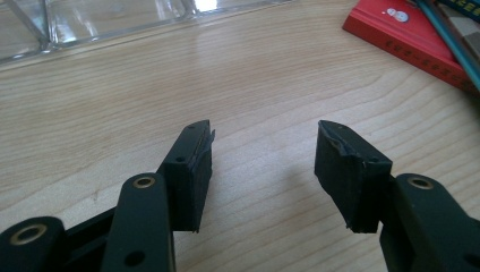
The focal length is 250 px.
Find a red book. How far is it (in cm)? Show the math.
Position in the image: (387, 22)
Opposite edges: (409, 63), (430, 22)
Size in pixels = sqrt((430 - 409)^2 + (63 - 22)^2) = 46 px
True size: about 2.9 cm
Distance from the camera = focal length * true size / size in pixels = 250 * 2.9 / 46 = 15.8 cm
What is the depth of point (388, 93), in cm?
14.0
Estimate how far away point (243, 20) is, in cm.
15.7
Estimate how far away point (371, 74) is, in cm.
14.6
